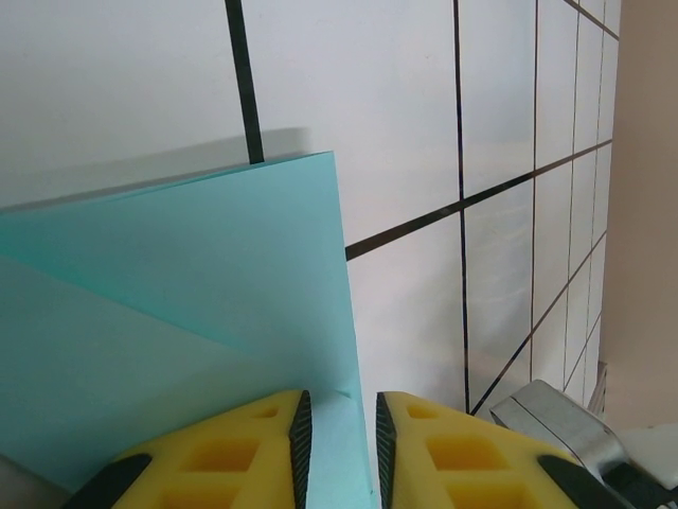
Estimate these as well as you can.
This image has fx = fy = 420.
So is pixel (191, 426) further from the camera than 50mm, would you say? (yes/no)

yes

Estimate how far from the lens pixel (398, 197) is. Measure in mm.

~131mm

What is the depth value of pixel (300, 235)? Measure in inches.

~3.7in

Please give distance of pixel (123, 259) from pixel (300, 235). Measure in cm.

~3.9cm

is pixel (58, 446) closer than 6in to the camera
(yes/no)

yes

